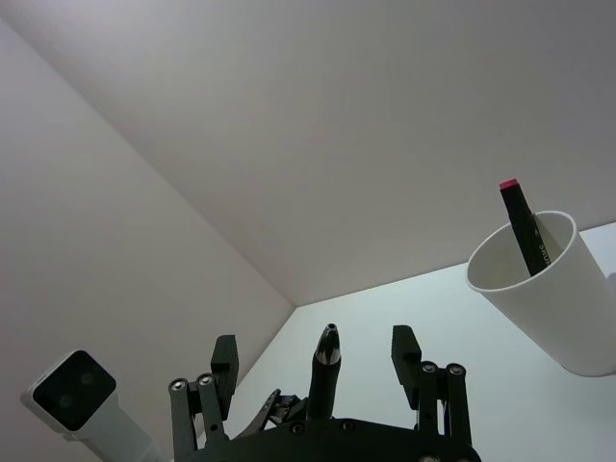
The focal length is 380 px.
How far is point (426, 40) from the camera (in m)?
0.38
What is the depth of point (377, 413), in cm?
46.6
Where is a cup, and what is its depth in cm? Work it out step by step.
Pixel: (549, 308)
Edge pixels: (525, 333), (592, 255)
Apparent size = √((592 − 525)² + (333 − 255)²) = 103 px
True size ≈ 7.5 cm
Distance from the camera = focal length × true size / apparent size = 380 × 7.5 / 103 = 27.7 cm
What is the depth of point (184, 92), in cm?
63.5
